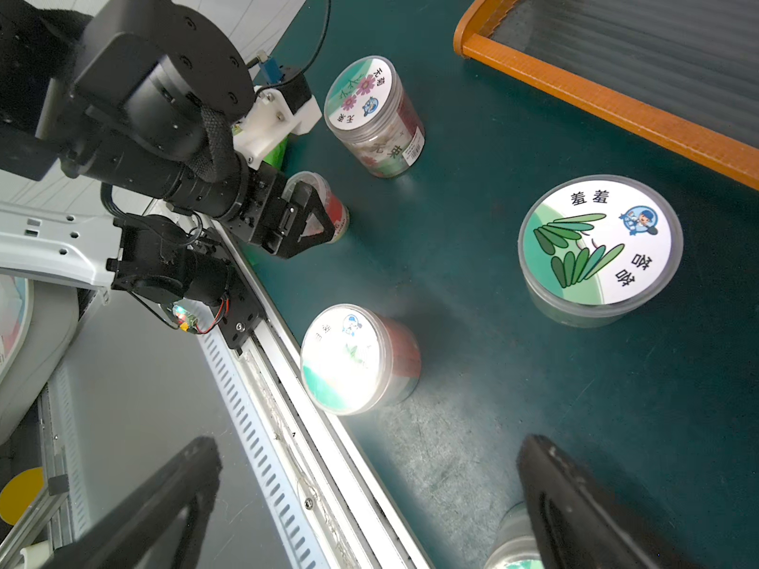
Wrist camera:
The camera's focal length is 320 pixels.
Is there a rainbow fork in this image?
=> No.
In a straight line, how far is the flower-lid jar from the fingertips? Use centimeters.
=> 29.1 centimeters.
